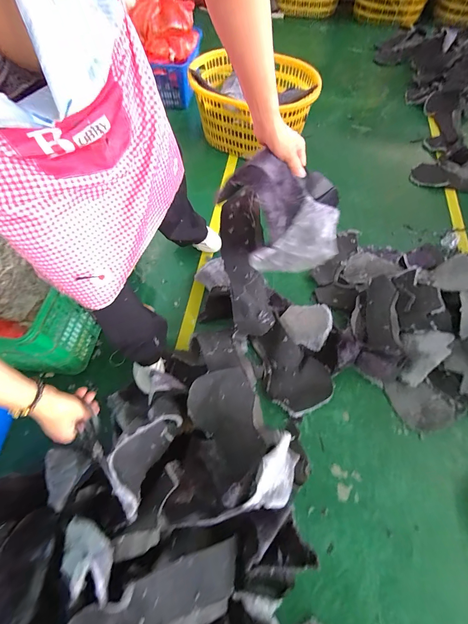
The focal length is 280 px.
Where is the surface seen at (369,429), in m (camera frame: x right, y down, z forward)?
(0.419, 0.363, 0.873)

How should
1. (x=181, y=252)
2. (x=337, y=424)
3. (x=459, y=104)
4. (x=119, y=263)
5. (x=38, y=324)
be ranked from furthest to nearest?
(x=459, y=104)
(x=181, y=252)
(x=337, y=424)
(x=38, y=324)
(x=119, y=263)

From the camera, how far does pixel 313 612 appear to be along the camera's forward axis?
0.67 metres

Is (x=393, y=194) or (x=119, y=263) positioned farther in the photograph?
(x=393, y=194)

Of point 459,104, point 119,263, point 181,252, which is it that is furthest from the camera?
point 459,104

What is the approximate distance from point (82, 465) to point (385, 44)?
2.66 m

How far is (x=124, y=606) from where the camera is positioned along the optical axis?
535 mm

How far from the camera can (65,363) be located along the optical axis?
2.966 feet

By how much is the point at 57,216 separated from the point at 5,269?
53.4cm

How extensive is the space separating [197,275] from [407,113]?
1.51 m

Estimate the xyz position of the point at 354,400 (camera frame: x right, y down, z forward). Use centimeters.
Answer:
(38.5, 28.4, 90.4)

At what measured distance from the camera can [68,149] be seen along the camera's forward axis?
0.40 m

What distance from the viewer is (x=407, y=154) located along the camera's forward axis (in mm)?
1447

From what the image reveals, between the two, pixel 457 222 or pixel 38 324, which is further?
pixel 457 222

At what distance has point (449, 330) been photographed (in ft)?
3.02

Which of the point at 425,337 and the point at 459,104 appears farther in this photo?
the point at 459,104

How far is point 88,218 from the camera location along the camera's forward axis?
497 millimetres

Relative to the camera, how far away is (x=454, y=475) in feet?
2.57

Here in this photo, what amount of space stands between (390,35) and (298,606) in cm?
286.3

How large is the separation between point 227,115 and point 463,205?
114.7cm

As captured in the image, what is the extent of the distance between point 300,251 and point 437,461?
722 millimetres

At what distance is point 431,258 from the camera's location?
3.803ft

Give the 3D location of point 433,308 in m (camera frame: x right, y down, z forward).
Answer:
(0.665, -0.012, 0.941)
